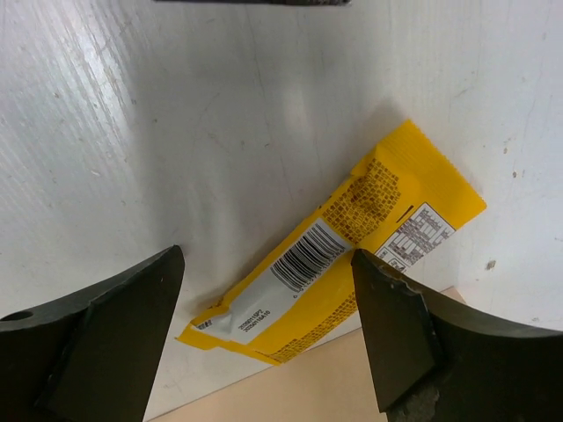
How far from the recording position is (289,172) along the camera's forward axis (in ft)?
0.45

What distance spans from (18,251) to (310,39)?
0.14 m

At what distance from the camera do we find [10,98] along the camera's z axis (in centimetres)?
10.8

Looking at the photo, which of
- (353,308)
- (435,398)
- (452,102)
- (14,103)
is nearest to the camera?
(435,398)

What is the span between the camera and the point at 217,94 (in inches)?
4.59

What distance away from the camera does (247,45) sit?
0.359 feet

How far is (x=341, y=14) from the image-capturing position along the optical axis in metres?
0.11

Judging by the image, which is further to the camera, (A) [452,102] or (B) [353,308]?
(B) [353,308]

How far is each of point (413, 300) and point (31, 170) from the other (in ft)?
0.44

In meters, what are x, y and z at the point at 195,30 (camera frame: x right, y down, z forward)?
(-0.026, -0.057, 0.105)

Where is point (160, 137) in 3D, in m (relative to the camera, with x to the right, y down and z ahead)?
(-0.043, -0.028, 0.122)

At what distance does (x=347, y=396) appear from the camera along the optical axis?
171 millimetres

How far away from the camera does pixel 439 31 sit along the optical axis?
11.5 centimetres

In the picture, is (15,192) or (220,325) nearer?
(15,192)

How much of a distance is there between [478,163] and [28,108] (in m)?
0.17

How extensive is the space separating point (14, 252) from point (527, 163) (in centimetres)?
22.1

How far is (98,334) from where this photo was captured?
0.08 m
